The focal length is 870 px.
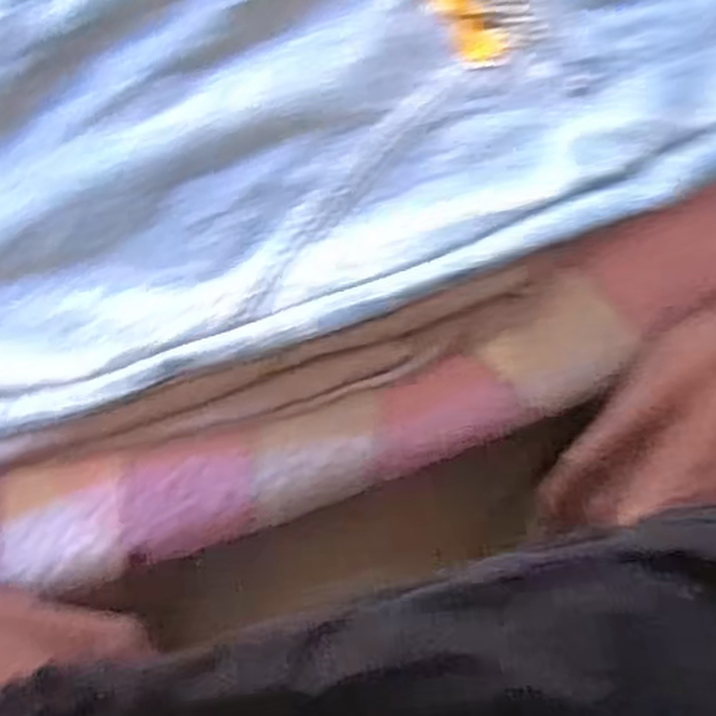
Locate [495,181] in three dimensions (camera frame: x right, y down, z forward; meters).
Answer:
(0.068, -0.091, 0.453)

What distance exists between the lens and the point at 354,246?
17.69 inches

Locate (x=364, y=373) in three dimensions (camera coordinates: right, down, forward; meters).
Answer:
(0.001, 0.007, 0.471)

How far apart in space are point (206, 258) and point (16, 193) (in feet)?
0.35

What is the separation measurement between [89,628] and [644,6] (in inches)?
17.28

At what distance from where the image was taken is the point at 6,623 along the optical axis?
43.2 cm

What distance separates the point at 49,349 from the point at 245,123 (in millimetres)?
158

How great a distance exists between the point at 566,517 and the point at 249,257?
0.688 feet

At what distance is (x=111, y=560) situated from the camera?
0.48 meters

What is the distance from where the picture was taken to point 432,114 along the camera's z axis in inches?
18.00

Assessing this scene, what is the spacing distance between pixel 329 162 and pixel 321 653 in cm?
24.5

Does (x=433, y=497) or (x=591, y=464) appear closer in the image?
(x=591, y=464)

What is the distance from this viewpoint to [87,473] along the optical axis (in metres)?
0.46

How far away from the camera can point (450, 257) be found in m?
0.44

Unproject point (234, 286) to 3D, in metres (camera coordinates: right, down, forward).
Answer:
(-0.065, -0.037, 0.442)

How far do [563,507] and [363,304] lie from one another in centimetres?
14.7

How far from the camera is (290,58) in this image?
0.44 metres

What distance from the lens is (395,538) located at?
2.582 ft

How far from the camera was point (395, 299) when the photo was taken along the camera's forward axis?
443 mm
